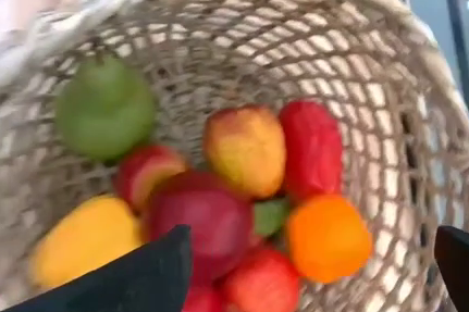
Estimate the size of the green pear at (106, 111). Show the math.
True size ≈ 8.2 cm
Opposite edges: (77, 153), (135, 70)
Size in pixels = √((135 - 77)² + (153 - 70)²) = 101 px
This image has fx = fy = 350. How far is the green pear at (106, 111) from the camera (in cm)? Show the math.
Depth = focal length · true size / size in pixels = 350 · 8.2 / 101 = 28.4 cm
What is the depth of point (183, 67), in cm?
35.9
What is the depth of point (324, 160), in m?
0.321
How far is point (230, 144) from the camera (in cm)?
29.1
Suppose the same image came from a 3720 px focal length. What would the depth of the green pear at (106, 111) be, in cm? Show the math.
Depth = focal length · true size / size in pixels = 3720 · 8.2 / 101 = 302.0 cm
